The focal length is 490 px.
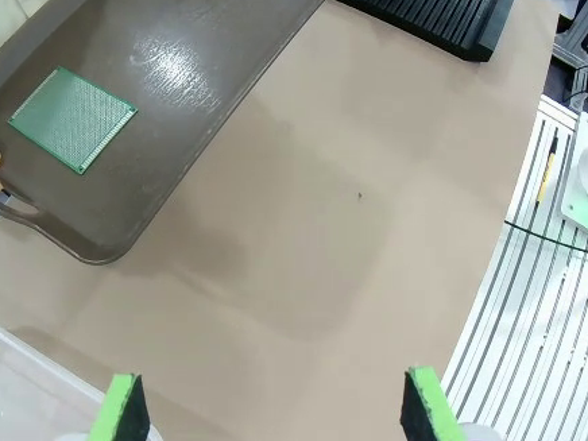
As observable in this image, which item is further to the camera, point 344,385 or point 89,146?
point 344,385

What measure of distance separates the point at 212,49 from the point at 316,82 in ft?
0.741

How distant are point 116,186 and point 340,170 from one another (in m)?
0.299

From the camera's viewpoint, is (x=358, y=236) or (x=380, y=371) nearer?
(x=380, y=371)

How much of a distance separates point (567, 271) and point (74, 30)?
80.5 centimetres

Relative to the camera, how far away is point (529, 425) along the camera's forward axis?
2.079 feet

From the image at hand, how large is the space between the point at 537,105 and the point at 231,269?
52.0 cm

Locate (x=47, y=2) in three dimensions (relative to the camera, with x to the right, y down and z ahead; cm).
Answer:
(-27.9, -25.3, 47.0)

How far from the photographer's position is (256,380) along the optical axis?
20.32 inches

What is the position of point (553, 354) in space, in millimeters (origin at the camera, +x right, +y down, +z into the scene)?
(413, 208, 676)

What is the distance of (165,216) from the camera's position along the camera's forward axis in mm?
581

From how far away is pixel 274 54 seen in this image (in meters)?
0.461

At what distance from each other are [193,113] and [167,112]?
0.082 ft

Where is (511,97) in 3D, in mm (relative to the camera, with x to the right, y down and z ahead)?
(333, -188, 678)

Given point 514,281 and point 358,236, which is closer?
point 358,236

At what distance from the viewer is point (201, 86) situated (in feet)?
1.475

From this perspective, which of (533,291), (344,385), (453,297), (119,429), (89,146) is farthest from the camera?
(533,291)

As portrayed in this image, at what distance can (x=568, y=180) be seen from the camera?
0.776 metres

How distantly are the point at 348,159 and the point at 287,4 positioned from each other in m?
0.215

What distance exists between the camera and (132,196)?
405mm

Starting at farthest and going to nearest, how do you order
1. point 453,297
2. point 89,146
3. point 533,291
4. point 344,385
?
point 533,291 → point 453,297 → point 344,385 → point 89,146

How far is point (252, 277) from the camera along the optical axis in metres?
0.559

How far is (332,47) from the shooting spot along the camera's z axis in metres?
0.687
